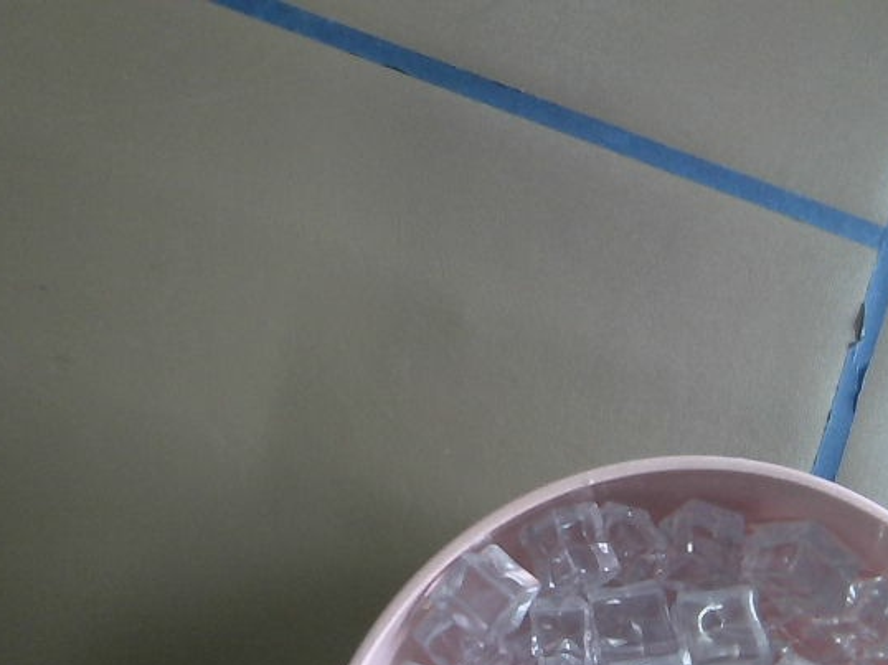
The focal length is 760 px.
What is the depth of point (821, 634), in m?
0.23
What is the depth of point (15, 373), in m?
0.29
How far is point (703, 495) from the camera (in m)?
0.24
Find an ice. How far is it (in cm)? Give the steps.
Position in the image: (632, 622)
Edges: (596, 626), (668, 616)
Size in the image = √((668 - 596)² + (626 - 616)²) = 73 px
True size ≈ 2.3 cm
Distance from the camera = focal length · true size / size in the image = 760 · 2.3 / 73 = 23.9 cm
